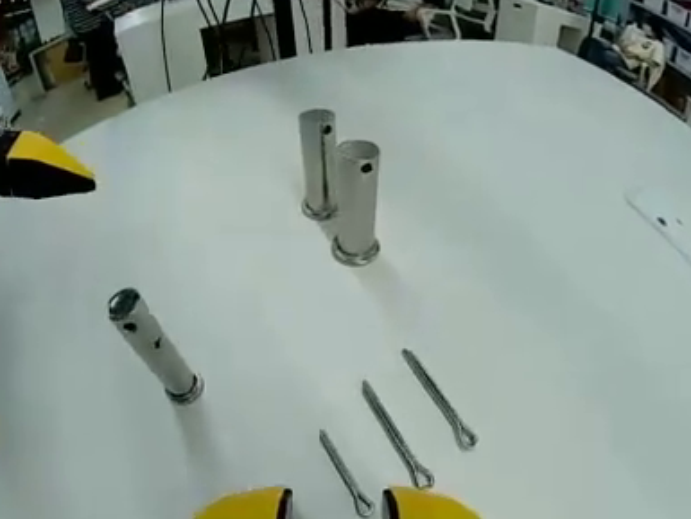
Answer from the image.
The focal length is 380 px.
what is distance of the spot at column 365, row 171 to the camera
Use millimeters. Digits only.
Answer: 169
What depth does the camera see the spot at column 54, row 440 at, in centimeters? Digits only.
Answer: 12.9
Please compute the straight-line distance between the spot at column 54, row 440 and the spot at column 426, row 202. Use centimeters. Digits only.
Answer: 25.8
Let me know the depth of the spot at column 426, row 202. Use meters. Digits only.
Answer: 0.247
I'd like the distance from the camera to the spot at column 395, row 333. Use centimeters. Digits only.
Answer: 17.5
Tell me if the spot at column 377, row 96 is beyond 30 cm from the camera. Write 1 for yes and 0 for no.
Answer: 1
